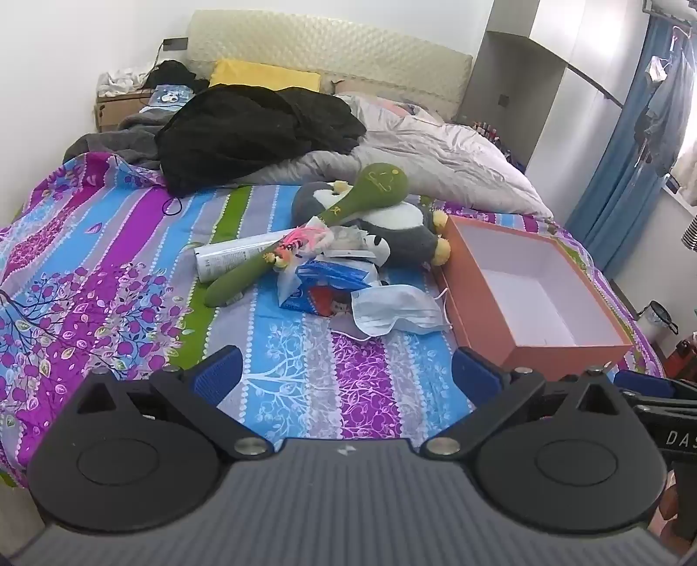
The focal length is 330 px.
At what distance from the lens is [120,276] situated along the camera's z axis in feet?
1.477

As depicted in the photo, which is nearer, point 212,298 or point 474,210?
point 212,298

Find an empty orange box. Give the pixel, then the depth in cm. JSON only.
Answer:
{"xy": [534, 283], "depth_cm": 70.5}

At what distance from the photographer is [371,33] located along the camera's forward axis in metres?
1.594

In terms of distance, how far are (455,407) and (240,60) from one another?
200.8cm

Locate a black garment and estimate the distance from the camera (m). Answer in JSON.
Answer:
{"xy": [257, 126], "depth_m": 0.682}

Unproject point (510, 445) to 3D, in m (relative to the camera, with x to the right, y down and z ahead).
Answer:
(0.034, 0.036, 0.055)

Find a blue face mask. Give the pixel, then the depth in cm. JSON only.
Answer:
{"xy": [394, 309], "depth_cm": 48.8}

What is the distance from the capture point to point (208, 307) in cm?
47.1

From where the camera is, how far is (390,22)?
156.7cm

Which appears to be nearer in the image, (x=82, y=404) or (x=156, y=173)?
(x=82, y=404)

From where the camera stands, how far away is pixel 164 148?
26.97 inches

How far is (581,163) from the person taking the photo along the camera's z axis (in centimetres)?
187.3

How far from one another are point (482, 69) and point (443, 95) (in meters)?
0.369

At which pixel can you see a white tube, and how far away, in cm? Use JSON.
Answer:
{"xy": [231, 257], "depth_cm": 50.4}

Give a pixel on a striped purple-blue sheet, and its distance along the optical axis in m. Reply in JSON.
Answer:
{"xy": [131, 244], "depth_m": 0.520}

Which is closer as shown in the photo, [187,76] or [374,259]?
[374,259]

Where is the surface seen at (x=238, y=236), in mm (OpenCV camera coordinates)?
(-210, -71, 598)

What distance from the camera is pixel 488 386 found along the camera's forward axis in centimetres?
10.2

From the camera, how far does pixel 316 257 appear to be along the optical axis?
1.642 feet

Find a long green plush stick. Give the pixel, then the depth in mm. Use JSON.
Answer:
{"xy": [331, 218], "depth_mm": 565}

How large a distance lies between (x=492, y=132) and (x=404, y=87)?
686mm

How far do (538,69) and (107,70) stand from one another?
2.682 metres
